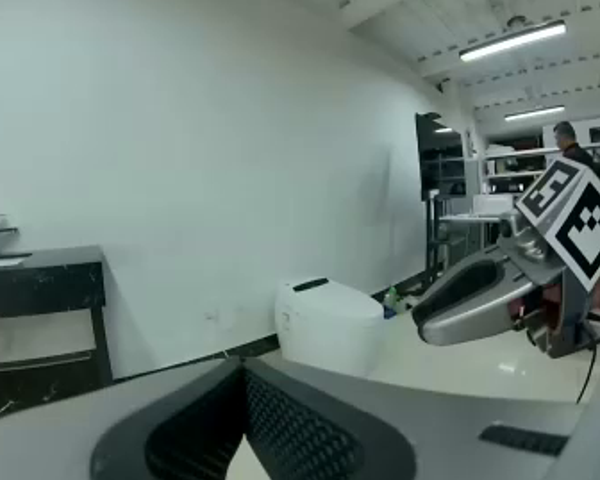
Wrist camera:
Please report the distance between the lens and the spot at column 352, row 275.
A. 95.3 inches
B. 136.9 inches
A

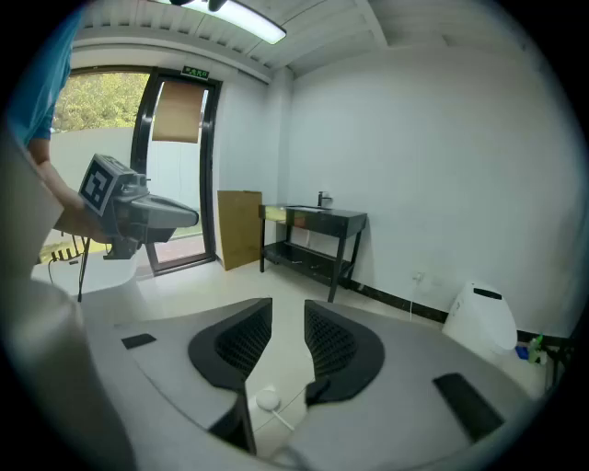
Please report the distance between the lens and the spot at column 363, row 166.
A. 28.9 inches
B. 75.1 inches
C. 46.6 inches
C

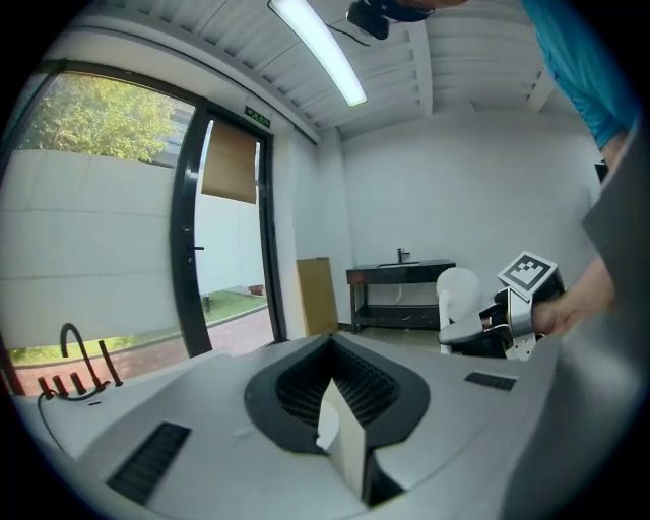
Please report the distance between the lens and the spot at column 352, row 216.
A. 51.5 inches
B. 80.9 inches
B

